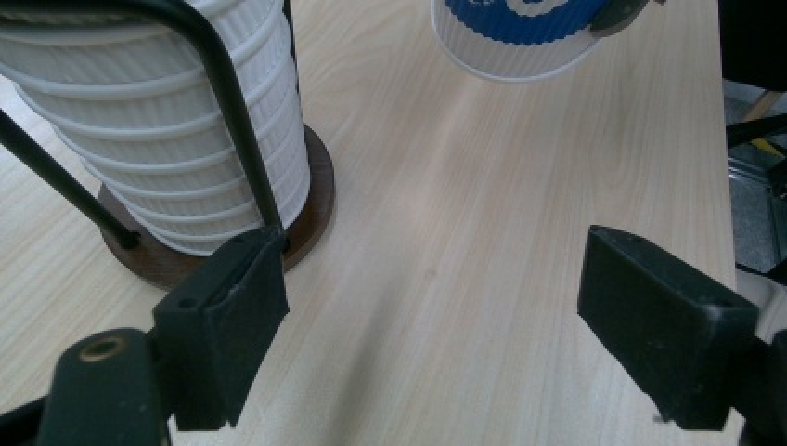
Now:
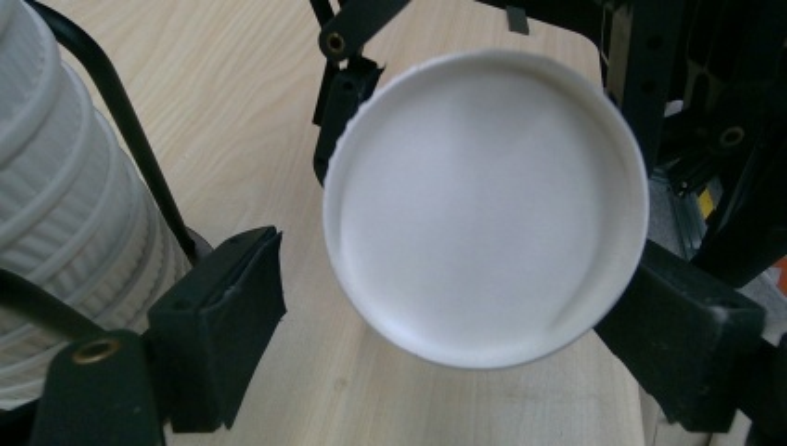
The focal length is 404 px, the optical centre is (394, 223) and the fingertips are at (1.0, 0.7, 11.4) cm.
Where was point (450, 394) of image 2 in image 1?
[536, 300]
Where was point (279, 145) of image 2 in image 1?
[381, 63]
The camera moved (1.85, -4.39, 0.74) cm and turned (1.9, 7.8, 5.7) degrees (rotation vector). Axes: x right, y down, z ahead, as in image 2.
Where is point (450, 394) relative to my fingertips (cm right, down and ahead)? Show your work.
Same point in image 1: (536, 300)
Lens distortion: small
Without the rotation = (536, 300) rotated by (-1.9, -7.8, -5.7) degrees = (485, 299)
Parallax in y = 299 − 394 = -95 px
Pixels from centre = 299 − 223 = 76 px
Depth = (focal length × move down − pixels from centre × move ahead) / parallax = (404 × (-4.39) − 76 × 0.74) / (-95) = (-1773.56 − 56.24) / (-95) = -1829.8 / (-95) = 19.3 cm
Right of the camera = (x − centre x) × depth / focal length = (450 − 394) × 19.3 / 404 = 2.7 cm
Down from the camera = (y − centre y) × depth / focal length = (394 − 223) × 19.3 / 404 = 8.2 cm
Offset = (right, down, depth) − fingertips = (2.7, 8.2, 19.3) − (1.0, 0.7, 11.4) = (1.7, 7.5, 7.9) cm
Would closing now pinch that exact spot? no
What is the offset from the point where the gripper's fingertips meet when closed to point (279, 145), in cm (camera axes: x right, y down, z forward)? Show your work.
Same point in image 1: (381, 63)
Lens distortion: small
Without the rotation = (381, 63) rotated by (-1.9, -7.8, -5.7) degrees = (311, 81)
Parallax in y = 81 − 145 = -64 px
Pixels from centre = 81 − 223 = -142 px
Depth = (focal length × move down − pixels from centre × move ahead) / parallax = (404 × (-4.39) − (-142) × 0.74) / (-64) = (-1773.56 − (-105.08)) / (-64) = -1668.48 / (-64) = 26.1 cm
Right of the camera = (x − centre x) × depth / focal length = (279 − 394) × 26.1 / 404 = -7.4 cm
Down from the camera = (y − centre y) × depth / focal length = (145 − 223) × 26.1 / 404 = -5.0 cm
Offset = (right, down, depth) − fingertips = (-7.4, -5.0, 26.1) − (1.0, 0.7, 11.4) = (-8.4, -5.7, 14.7) cm
Would closing now pinch that exact spot? no
